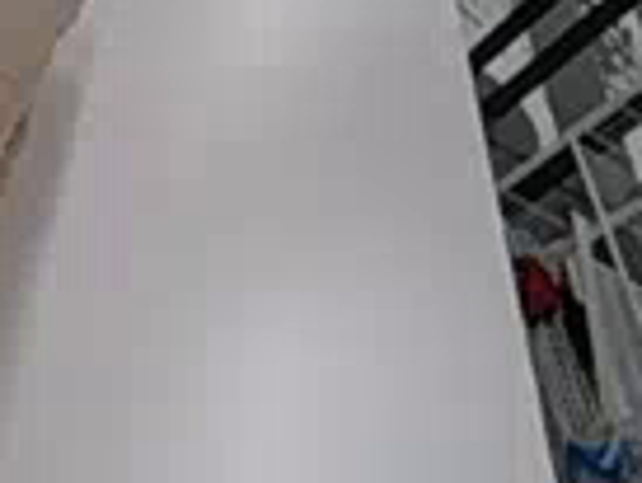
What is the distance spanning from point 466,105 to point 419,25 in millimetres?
72

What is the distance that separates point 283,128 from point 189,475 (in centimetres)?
22.2

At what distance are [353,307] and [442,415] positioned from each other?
0.201ft

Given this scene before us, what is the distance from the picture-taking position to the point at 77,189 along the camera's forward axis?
16.07 inches

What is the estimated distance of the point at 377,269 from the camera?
20.42 inches

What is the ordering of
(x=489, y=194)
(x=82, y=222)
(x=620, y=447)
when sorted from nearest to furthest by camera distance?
(x=82, y=222) < (x=489, y=194) < (x=620, y=447)

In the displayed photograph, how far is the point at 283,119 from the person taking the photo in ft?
1.772

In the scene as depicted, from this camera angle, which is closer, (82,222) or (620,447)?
(82,222)

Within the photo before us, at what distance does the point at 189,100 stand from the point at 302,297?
112 millimetres

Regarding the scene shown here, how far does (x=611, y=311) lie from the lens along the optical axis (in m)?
2.254

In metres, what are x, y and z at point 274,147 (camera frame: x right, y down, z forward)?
(-0.025, -0.048, 0.520)

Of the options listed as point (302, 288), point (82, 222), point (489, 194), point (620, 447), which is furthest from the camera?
point (620, 447)

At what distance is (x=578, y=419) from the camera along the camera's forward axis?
1924 millimetres

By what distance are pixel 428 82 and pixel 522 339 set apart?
0.191m

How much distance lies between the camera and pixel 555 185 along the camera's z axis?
2.314 metres

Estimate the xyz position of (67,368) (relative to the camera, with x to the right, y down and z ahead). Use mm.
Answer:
(-90, 45, 355)

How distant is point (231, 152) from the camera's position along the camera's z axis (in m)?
0.494

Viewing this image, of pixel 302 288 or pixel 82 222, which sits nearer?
pixel 82 222

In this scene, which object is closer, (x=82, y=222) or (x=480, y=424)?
(x=82, y=222)

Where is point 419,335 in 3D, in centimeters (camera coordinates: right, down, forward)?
(4.3, 4.4, 51.1)

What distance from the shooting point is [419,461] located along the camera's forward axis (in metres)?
0.458

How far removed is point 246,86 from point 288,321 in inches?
5.70

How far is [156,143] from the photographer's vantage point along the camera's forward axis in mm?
460
